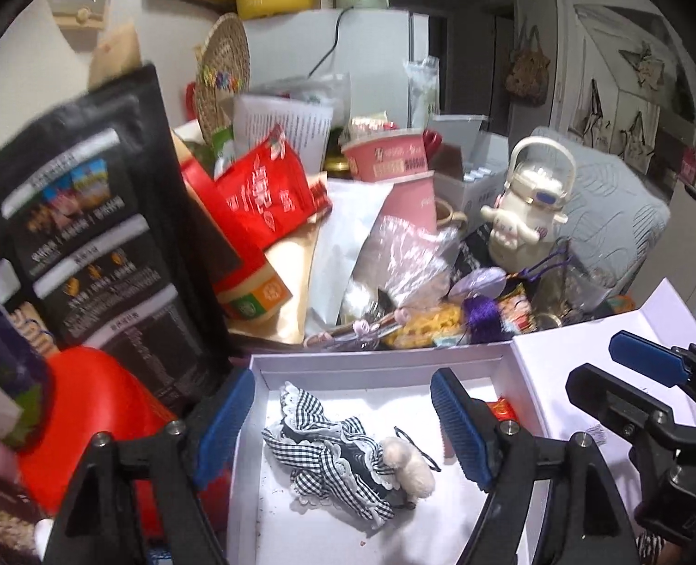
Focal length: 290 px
### How far does the spot at pixel [339, 203] sit from the spot at pixel [257, 339]?
A: 14.1 cm B: 8.7 cm C: 23.0 cm
A

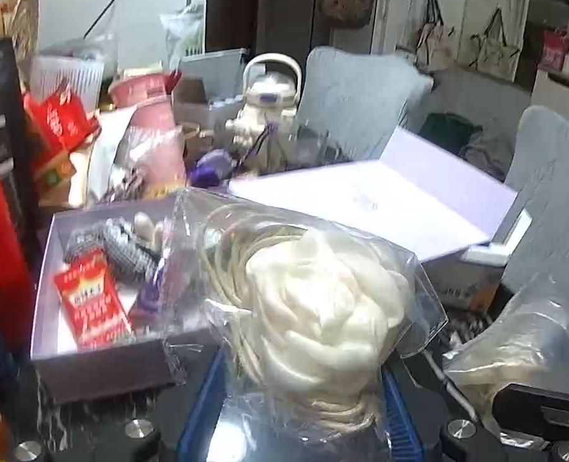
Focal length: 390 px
### How far does the spot at pixel [287, 347] sit from the spot at pixel [401, 56]?
A: 445.5 cm B: 217.7 cm C: 911.5 cm
B

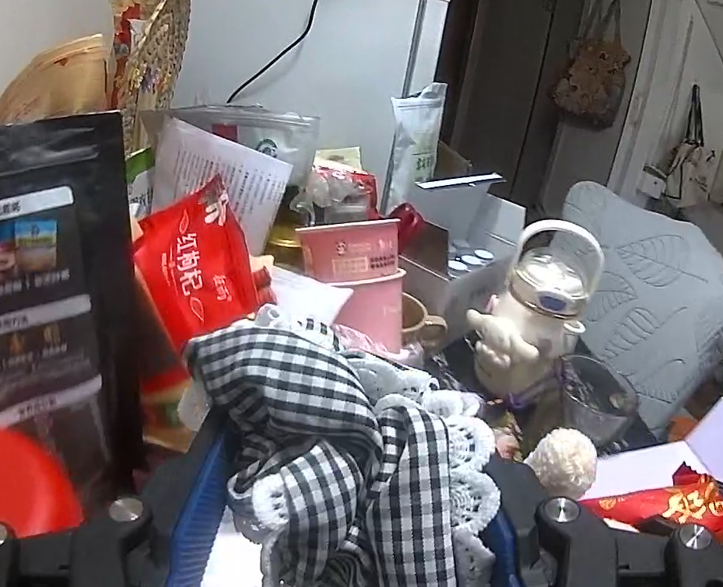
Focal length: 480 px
### How far does the spot at pixel [19, 85] sit from the spot at pixel [71, 311]?
A: 12.8 cm B: 6.7 cm
A

